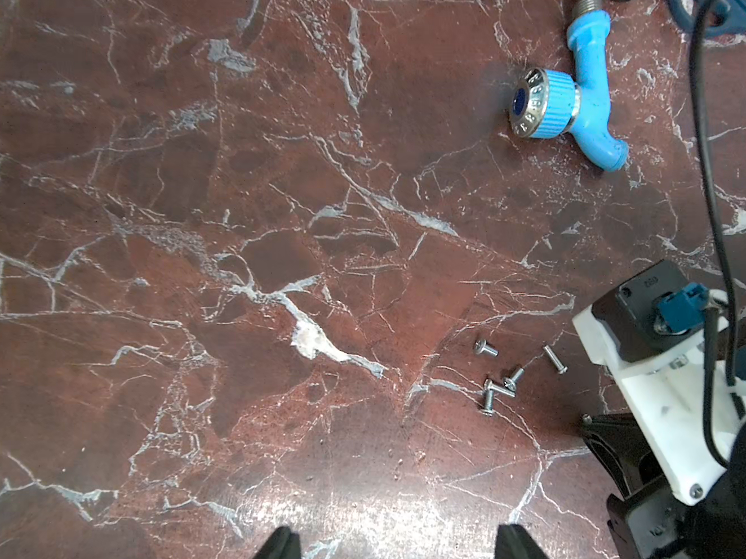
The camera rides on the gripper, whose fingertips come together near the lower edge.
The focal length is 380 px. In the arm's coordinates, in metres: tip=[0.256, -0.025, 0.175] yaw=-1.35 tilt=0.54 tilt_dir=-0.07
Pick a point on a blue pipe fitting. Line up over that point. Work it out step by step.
Blue pipe fitting: pixel (558, 106)
Spot straight below the gripper: (357, 418)
Offset right in the picture ≈ 0.125 m
Offset up in the picture ≈ 0.189 m
Picture right, in the arm's axes = (cos(yaw), sin(yaw)) = (cos(-1.35), sin(-1.35)) = (0.219, -0.976)
Picture up, in the arm's axes = (-sin(yaw), cos(yaw)) = (0.976, 0.219)
Move = offset right × picture right + offset up × picture up = 0.125 × (0.219, -0.976) + 0.189 × (0.976, 0.219) = (0.212, -0.081) m
New position = tip + move = (0.256, -0.025) + (0.212, -0.081) = (0.468, -0.106) m
Distance to move = √(0.212² + (-0.081)²) = 0.227 m
Lined up before moving (within 0.02 m)? 0.227 ≥ 0.02, so no
